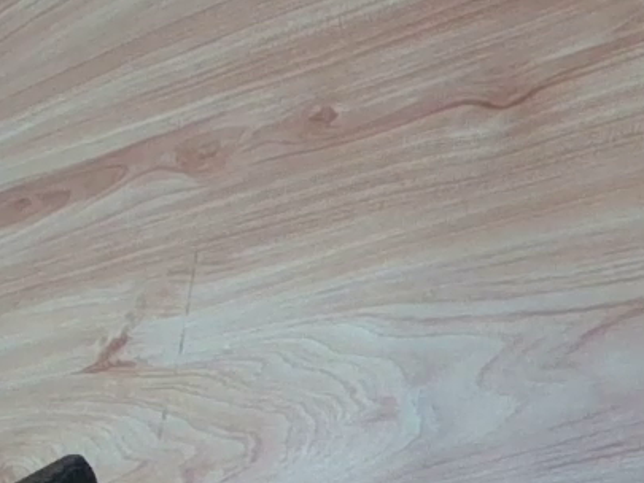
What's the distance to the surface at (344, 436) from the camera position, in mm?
294 millimeters
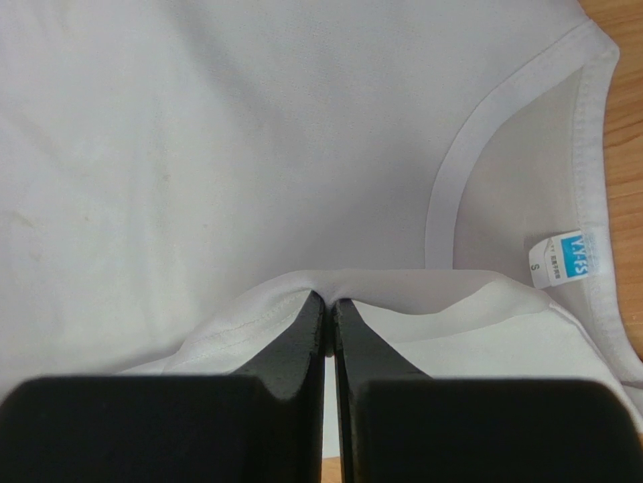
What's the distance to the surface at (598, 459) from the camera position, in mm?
29 millimeters
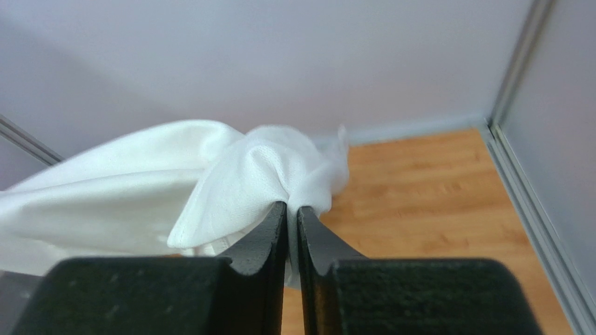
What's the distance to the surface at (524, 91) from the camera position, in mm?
576 millimeters
